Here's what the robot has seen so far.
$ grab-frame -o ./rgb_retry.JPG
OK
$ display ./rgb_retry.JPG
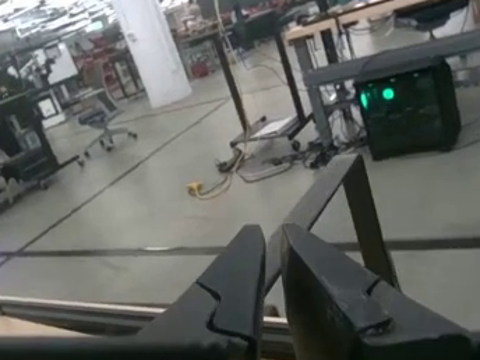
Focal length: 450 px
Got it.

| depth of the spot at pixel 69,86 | 15.5 feet |
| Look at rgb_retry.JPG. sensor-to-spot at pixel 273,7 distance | 9.6 feet |
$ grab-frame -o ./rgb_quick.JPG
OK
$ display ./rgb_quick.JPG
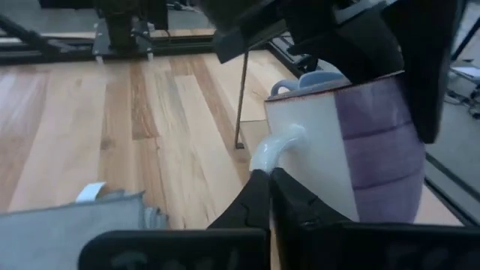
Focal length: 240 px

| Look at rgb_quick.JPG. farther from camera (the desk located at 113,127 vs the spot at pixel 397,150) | the desk located at 113,127 |
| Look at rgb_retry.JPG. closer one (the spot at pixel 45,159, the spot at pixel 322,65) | the spot at pixel 322,65 |
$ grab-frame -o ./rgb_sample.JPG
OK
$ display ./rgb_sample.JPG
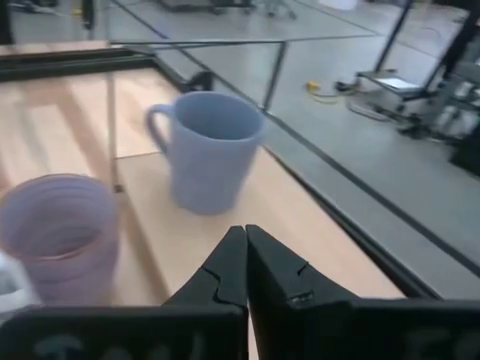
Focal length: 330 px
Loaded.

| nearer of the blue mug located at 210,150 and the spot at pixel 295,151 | the blue mug located at 210,150 |
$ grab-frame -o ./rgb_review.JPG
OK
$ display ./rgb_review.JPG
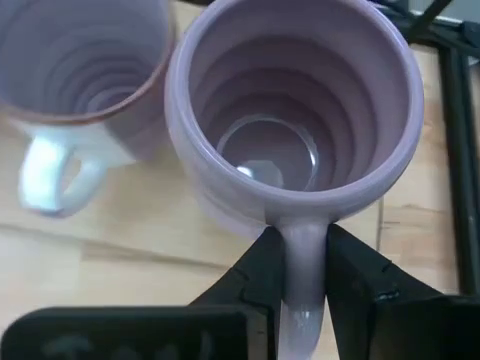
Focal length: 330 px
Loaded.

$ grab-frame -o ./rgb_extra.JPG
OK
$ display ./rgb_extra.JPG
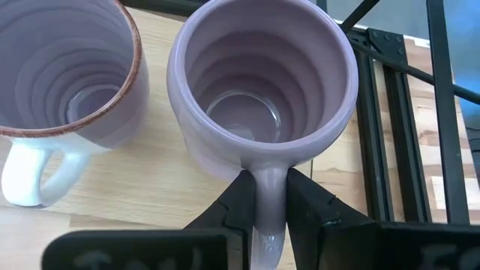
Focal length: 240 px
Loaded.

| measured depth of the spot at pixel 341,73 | 0.4 feet |
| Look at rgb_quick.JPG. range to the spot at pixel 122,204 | 0.9 feet |
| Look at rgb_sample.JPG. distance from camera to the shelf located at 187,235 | 1.0 feet |
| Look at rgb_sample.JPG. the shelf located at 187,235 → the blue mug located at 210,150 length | 0.3 feet |
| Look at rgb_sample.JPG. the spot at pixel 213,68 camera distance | 9.7 feet |
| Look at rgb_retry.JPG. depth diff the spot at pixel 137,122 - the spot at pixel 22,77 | 2.2 feet |
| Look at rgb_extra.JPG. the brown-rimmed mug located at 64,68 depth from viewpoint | 0.6 feet |
